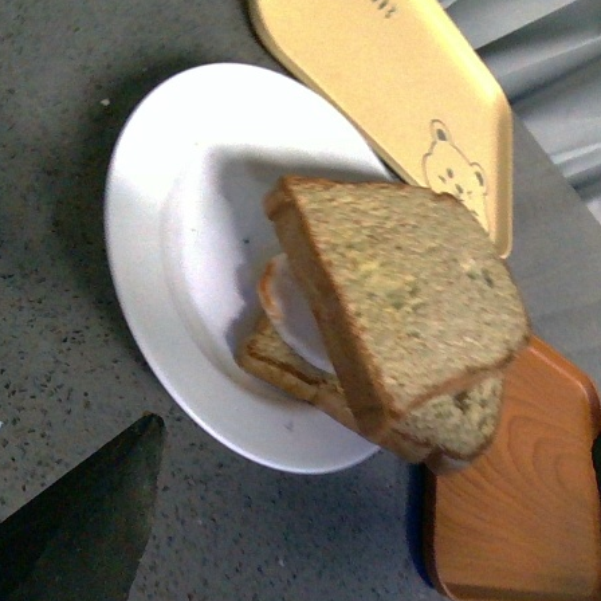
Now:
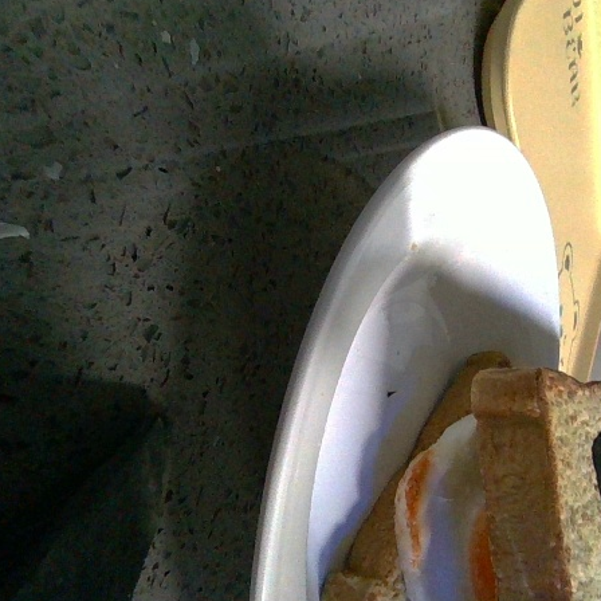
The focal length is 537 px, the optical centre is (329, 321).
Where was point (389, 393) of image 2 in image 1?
[246, 241]
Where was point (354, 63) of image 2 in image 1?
[136, 63]
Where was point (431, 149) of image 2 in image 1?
[156, 91]
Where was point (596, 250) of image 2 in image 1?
[487, 118]
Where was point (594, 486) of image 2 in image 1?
[366, 235]
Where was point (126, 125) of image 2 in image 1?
[6, 133]
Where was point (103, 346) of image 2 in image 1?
[31, 227]
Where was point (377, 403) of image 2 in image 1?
[236, 249]
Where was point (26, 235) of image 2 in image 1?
out of view
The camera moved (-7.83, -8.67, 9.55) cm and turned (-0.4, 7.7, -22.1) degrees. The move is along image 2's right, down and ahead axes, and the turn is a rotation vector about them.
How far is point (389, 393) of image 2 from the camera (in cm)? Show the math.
Same point in image 1: (246, 241)
Lens distortion: small
With the camera's turn undone = (246, 241) rotated by (0.4, -7.7, 22.1) degrees = (210, 195)
Disparity in y = 195 - 393 = -198 px
Pixels from centre = 195 - 321 = -126 px
Depth = (focal length * move down - pixels from centre * move ahead) / disparity = (537 * (-8.67) - (-126) * 9.55) / (-198) = (-4655.79 - (-1203.3)) / (-198) = -3452.49 / (-198) = 17.4 cm
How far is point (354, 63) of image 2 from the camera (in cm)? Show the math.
Same point in image 1: (136, 63)
Lens distortion: small
With the camera's turn undone = (136, 63) rotated by (0.4, -7.7, 22.1) degrees = (172, -24)
Disparity in x = 172 - 354 = -182 px
Pixels from centre = 172 - 329 = -157 px
Depth = (focal length * move right - pixels from centre * move ahead) / disparity = (537 * (-7.83) - (-157) * 9.55) / (-182) = (-4204.71 - (-1499.35)) / (-182) = -2705.36 / (-182) = 14.9 cm
